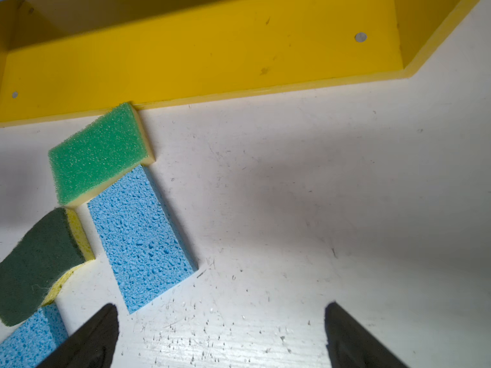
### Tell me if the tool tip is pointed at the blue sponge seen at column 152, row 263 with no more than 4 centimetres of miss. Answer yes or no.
No

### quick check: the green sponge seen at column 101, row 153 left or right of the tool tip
Left

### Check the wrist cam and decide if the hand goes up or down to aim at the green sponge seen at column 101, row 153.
Up

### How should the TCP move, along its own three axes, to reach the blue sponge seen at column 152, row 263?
Left: 6.4 centimetres, down: 6.5 centimetres and forward: 9.6 centimetres

